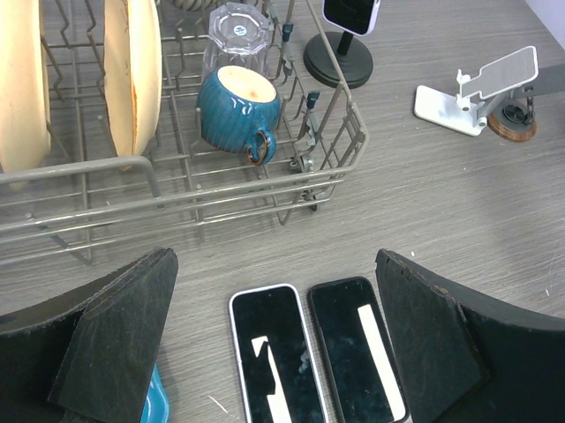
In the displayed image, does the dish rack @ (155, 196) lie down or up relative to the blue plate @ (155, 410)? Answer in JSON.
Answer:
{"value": "up"}
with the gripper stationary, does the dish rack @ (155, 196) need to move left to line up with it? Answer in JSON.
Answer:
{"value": false}
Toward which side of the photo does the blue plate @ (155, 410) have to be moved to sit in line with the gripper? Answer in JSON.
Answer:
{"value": "right"}
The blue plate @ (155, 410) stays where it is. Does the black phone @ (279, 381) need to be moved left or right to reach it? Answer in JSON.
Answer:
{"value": "left"}
